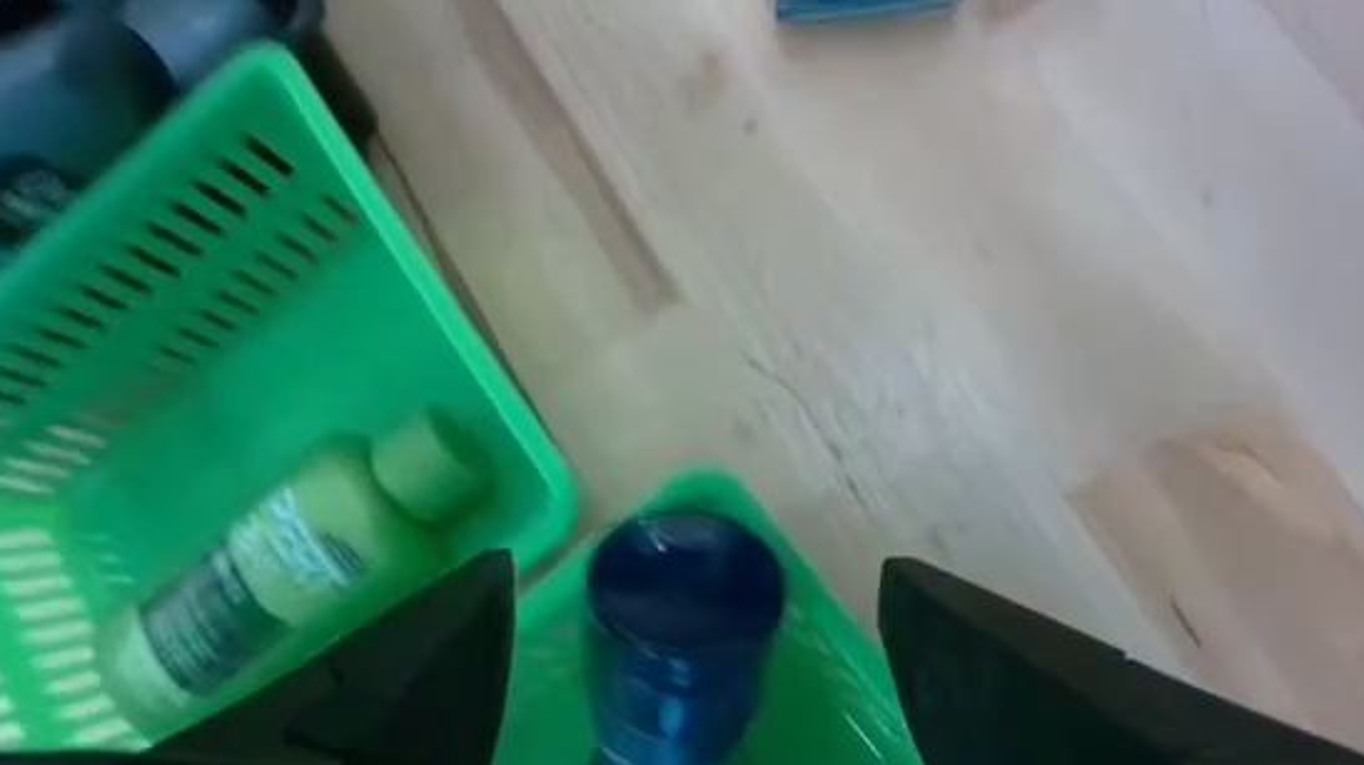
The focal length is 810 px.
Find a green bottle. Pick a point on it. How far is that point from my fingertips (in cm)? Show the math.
Where the fingertips would meet: at (701, 587), depth ≈ 11.0 cm
Green bottle: at (332, 549), depth ≈ 17.1 cm
Ahead = object depth − fingertip depth = 17.1 − 11.0 = 6.1 cm
Right of the fingertips ≈ -7.2 cm
Down from the fingertips ≈ 0.3 cm
Total distance = √(ahead² + right² + down²) = √(6.1² + (-7.2)² + 0.3²) = 9.4 cm
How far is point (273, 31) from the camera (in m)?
0.178
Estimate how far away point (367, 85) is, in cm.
21.5
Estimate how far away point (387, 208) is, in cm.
14.3
